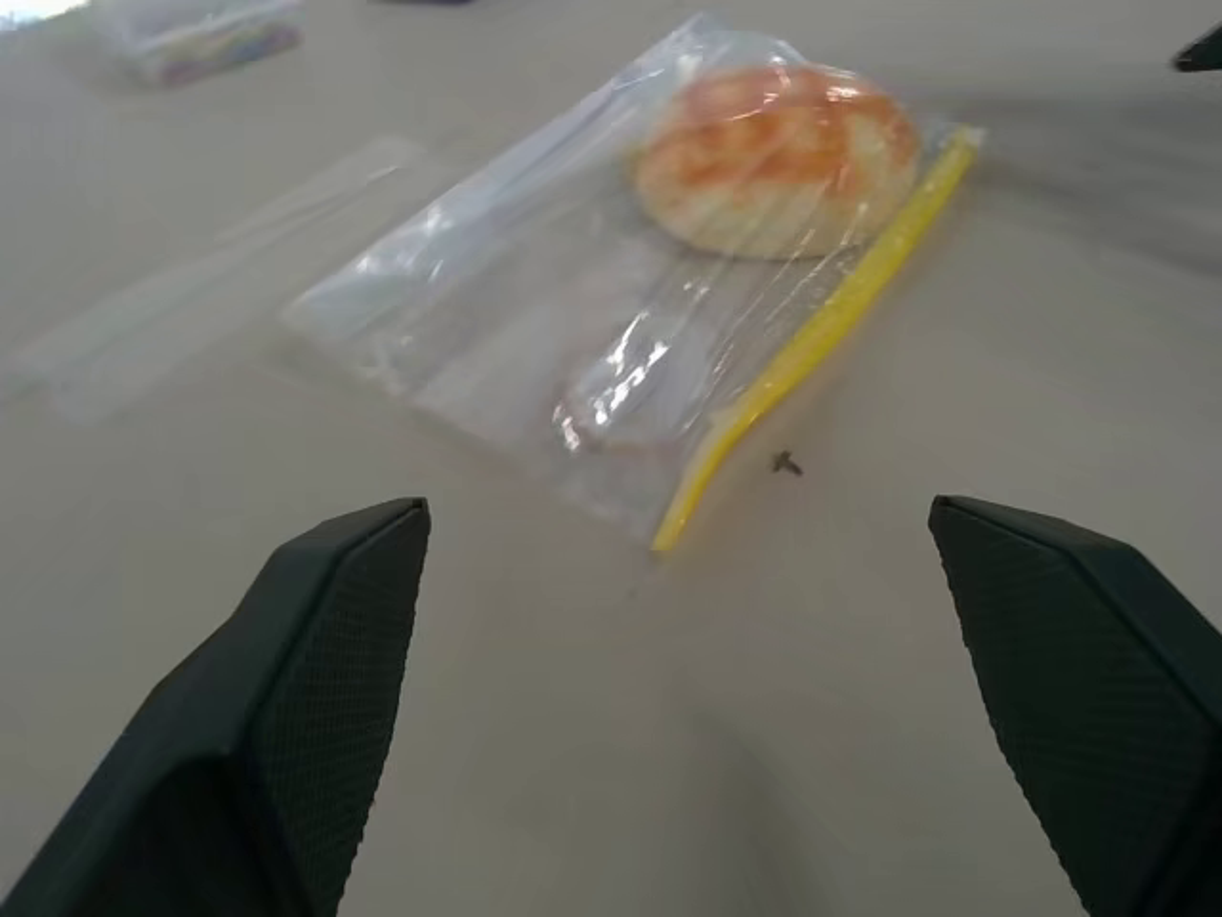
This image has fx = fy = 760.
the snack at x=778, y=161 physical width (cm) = 9.6
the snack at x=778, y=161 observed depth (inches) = 9.8
